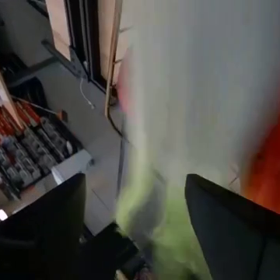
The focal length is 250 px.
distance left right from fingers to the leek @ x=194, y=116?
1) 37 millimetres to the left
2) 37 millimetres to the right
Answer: 2
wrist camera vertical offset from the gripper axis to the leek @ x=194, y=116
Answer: 17 millimetres up
